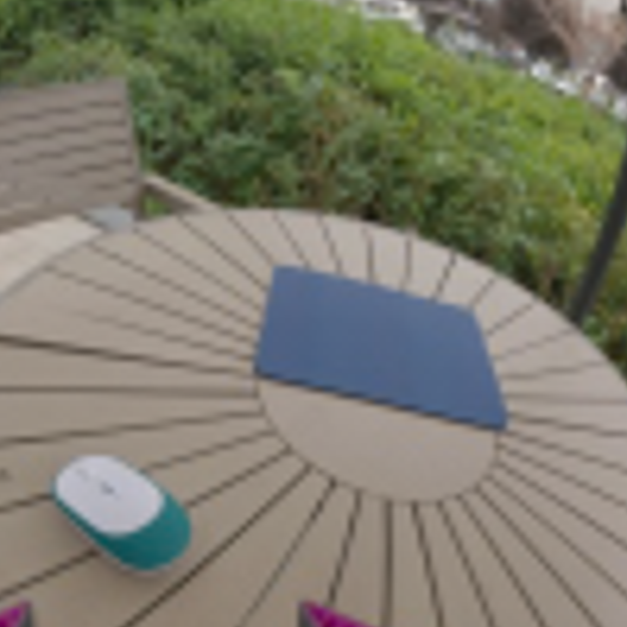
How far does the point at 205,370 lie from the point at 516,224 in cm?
147.2

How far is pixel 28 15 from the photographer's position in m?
2.822

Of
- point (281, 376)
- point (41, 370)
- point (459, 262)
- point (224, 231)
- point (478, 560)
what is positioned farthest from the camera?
point (459, 262)

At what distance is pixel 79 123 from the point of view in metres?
1.019

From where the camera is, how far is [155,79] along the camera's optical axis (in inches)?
89.39

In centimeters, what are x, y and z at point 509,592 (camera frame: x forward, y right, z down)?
(35.9, 15.9, 19.5)

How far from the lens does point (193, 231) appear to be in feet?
2.311

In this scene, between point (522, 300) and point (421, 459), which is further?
point (522, 300)

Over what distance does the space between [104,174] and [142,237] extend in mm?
504

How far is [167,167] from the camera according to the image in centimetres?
240.6

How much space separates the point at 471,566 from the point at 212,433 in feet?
0.745

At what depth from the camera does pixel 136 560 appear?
0.974 ft

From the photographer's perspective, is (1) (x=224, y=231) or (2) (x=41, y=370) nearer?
(2) (x=41, y=370)

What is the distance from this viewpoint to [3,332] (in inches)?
18.15

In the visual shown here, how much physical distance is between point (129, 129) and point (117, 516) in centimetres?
98.7

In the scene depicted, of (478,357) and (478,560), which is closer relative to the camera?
(478,560)

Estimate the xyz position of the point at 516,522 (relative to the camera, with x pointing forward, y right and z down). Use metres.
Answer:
(0.416, 0.177, 0.161)

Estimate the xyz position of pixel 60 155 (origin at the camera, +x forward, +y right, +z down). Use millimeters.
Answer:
(1000, -484, -335)

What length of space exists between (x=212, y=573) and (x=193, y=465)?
0.301 feet

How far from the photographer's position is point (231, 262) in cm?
65.0

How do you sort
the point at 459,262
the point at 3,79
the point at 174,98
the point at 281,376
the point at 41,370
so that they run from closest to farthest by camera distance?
1. the point at 41,370
2. the point at 281,376
3. the point at 459,262
4. the point at 174,98
5. the point at 3,79

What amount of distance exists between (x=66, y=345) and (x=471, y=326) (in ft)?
1.482

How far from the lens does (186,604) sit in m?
0.294
